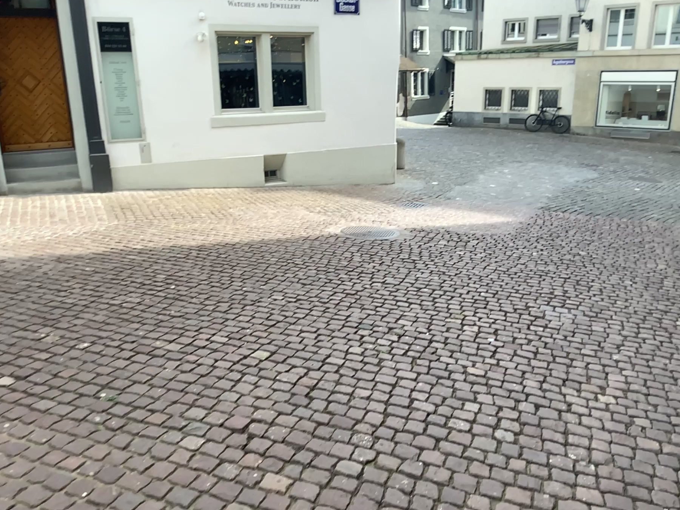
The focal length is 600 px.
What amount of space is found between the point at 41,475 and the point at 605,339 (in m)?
3.51

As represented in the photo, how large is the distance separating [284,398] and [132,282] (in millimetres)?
2408

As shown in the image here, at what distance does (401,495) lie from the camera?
2.35 metres

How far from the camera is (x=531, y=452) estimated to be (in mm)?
2700

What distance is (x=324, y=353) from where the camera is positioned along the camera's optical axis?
367cm

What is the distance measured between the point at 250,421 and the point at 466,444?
1.00 metres

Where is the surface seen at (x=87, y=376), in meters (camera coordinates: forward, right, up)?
(3.20, -1.35, -0.65)

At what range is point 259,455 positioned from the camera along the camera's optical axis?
2567mm

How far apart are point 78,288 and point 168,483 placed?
2.85 metres

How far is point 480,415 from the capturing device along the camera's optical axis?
2992 millimetres

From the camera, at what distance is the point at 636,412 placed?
123 inches

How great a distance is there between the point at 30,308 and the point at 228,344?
1.59 meters

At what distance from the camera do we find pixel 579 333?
4236 millimetres

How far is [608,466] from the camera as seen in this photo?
263 centimetres

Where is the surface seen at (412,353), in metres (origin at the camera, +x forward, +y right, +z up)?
(3.73, 0.45, -0.61)

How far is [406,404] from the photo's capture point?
3.08m

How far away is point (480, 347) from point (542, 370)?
0.43m

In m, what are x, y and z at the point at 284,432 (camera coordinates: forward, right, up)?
(2.76, -0.25, -0.82)

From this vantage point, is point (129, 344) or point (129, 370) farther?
point (129, 344)
